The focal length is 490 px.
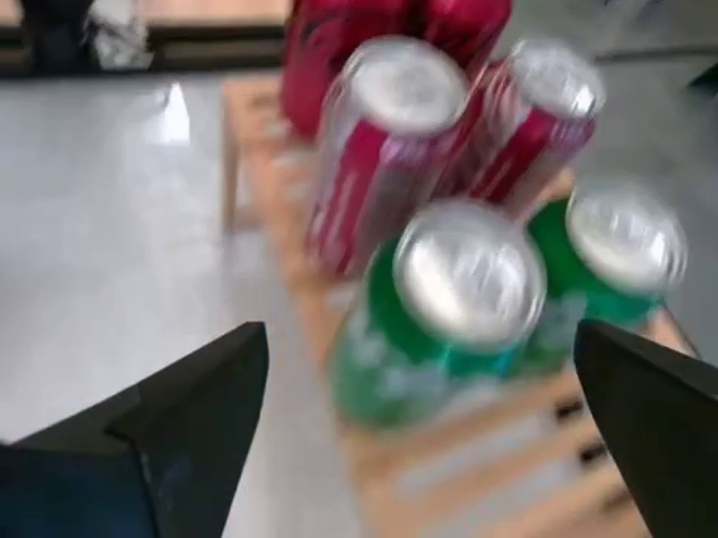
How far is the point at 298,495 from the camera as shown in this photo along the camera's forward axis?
1.243ft

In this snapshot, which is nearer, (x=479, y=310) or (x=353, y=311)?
(x=479, y=310)

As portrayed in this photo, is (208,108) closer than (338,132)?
No

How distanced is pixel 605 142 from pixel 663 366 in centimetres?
231.4

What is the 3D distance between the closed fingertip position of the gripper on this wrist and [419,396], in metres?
0.08

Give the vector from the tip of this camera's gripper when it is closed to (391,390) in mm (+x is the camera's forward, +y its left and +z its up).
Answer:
(77, 3, -28)

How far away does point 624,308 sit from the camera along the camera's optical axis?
0.579 feet

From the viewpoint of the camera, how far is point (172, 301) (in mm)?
436

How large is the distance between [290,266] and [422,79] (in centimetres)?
13.1

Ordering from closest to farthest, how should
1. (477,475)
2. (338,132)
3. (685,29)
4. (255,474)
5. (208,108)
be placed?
(338,132), (477,475), (255,474), (208,108), (685,29)

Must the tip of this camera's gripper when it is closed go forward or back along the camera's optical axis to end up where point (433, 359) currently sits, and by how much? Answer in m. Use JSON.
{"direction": "forward", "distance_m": 0.048}

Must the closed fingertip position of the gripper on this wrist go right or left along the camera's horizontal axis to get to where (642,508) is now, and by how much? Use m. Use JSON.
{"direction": "right", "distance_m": 0.036}

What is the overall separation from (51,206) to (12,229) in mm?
37

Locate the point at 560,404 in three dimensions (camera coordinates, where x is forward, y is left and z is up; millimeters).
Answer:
(284, -120, -81)

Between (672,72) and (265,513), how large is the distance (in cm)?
307.3

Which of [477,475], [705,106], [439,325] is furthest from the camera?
[705,106]

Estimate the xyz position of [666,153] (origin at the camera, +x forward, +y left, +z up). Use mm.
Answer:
(2146, -1404, 529)

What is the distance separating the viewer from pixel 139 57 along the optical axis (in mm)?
553

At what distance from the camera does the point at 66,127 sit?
0.51m

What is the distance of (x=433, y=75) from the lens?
0.21 m

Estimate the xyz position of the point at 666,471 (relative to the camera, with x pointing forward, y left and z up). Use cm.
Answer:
(7.7, -5.1, -3.3)

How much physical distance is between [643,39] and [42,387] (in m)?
3.26

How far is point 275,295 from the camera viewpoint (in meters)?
0.46

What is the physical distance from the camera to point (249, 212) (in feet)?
1.63

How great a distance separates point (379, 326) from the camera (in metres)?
0.17
